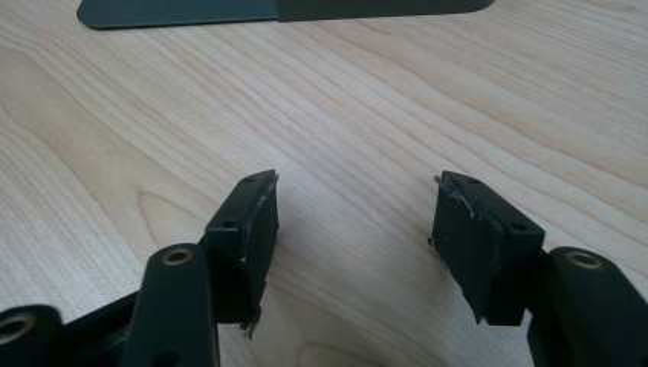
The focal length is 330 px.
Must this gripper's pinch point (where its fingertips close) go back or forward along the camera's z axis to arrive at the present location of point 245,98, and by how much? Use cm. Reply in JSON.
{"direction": "forward", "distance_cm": 2.7}

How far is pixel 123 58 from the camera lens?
153mm

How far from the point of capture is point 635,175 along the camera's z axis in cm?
11.9

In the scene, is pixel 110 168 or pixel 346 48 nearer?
pixel 110 168

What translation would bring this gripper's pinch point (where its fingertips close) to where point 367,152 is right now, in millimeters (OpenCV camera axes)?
(8, -18, 13)

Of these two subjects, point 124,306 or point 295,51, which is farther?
point 295,51

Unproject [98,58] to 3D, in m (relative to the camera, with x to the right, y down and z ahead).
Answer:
(-0.104, -0.058, 0.153)

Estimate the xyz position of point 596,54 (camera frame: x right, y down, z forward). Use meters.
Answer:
(0.126, -0.059, 0.152)

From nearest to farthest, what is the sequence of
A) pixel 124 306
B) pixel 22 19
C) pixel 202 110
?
pixel 124 306 < pixel 202 110 < pixel 22 19

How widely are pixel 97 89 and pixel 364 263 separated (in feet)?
0.443

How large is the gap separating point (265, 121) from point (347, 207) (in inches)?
1.95

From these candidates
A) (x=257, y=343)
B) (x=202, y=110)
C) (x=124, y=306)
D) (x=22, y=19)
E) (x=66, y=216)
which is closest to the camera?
(x=124, y=306)

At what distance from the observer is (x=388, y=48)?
0.509 ft

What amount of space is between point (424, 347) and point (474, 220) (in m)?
0.043

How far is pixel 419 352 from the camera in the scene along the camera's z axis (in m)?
0.091

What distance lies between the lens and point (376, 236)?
108 millimetres

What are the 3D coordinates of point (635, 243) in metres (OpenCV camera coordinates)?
(0.100, 0.020, 0.106)

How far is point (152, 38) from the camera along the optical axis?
0.524 feet

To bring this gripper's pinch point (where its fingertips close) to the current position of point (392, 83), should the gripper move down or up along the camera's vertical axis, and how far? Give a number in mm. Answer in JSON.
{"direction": "up", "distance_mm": 50}

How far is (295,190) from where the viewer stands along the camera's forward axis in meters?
0.117

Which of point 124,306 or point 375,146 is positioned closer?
point 124,306

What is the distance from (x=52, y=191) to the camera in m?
0.117

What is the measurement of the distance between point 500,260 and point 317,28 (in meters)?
0.140

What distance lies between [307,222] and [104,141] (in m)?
0.087

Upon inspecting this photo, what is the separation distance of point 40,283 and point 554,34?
23.1cm

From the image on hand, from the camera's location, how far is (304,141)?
128mm

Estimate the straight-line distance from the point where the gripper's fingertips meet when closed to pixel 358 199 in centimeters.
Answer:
0.4
